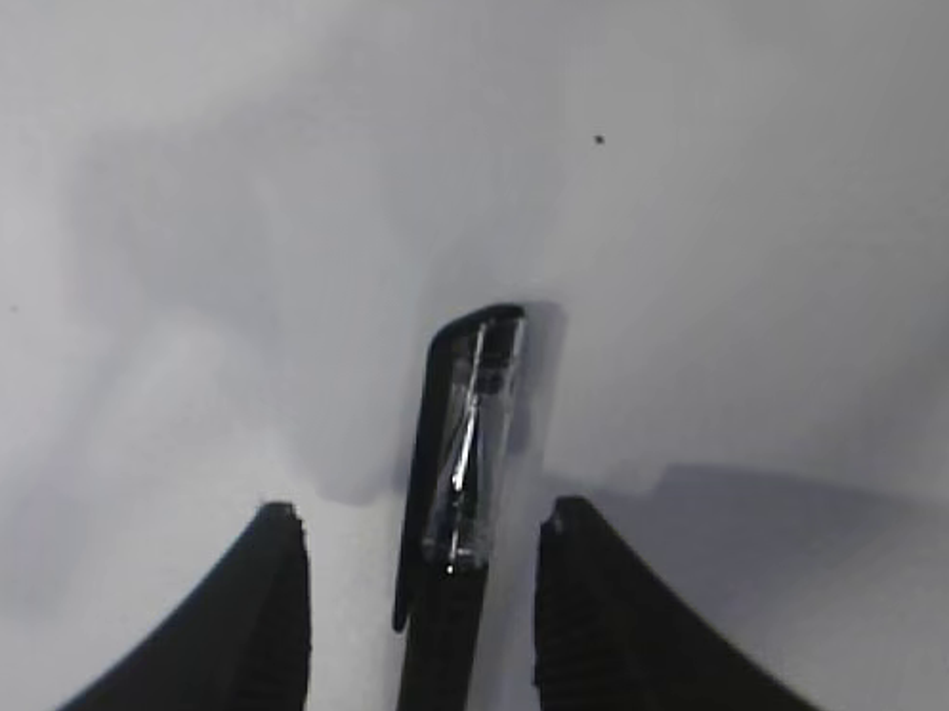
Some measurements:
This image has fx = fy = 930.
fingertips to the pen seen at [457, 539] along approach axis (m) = 0.012
